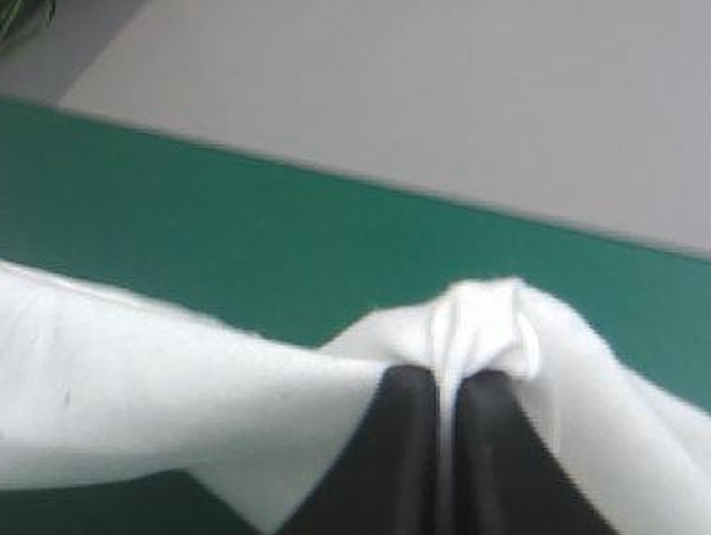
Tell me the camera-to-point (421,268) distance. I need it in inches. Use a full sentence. The distance from the camera to point (421,268) is 21.6 inches.
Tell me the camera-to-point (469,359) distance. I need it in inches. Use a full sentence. Looking through the camera, point (469,359) is about 4.7 inches away.
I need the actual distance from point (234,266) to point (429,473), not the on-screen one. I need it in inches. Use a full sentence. The Euclidean distance from point (234,266) to point (429,473) measures 19.9 inches.
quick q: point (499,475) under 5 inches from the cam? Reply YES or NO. YES
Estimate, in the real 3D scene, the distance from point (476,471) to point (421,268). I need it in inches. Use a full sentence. A string stretched from point (476,471) to point (421,268) would measure 17.9 inches.
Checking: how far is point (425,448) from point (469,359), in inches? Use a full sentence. Measured point to point, point (425,448) and point (469,359) are 0.9 inches apart.
